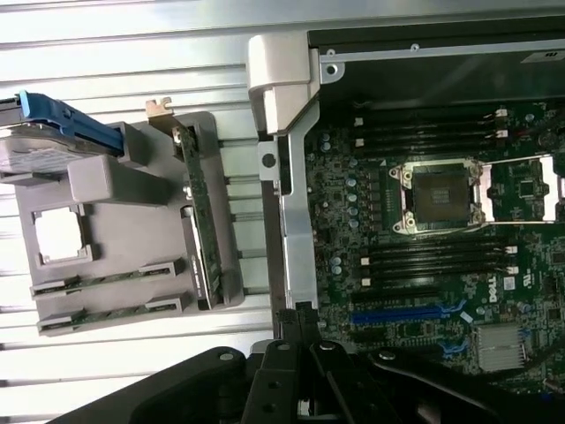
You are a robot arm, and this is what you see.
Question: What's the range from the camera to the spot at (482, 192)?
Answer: 347 mm

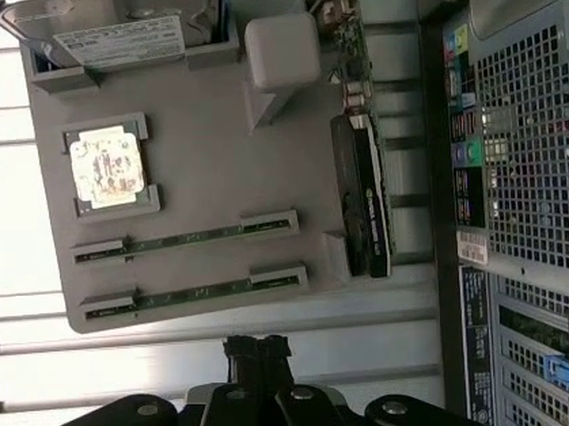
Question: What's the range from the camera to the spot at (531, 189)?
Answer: 279 mm

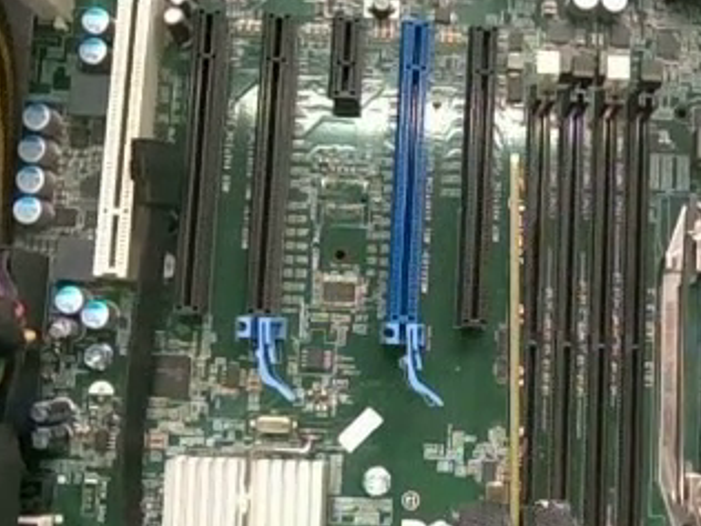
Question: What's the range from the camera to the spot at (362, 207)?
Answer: 264 mm

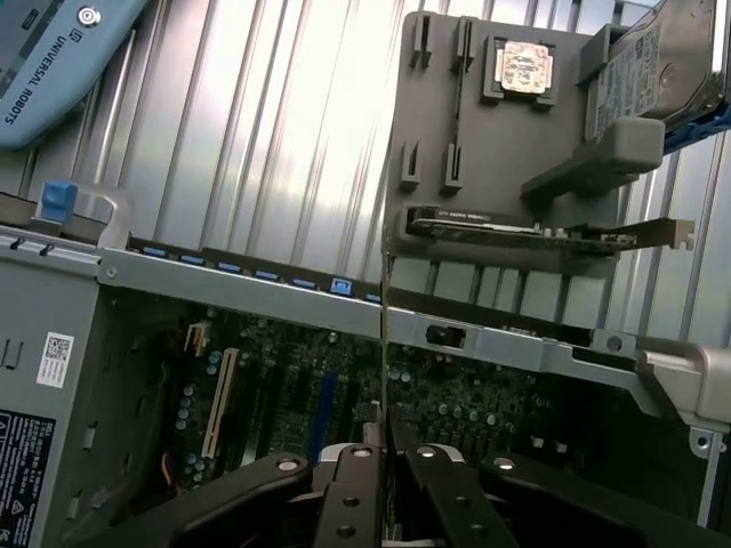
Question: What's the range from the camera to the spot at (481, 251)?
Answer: 392 mm

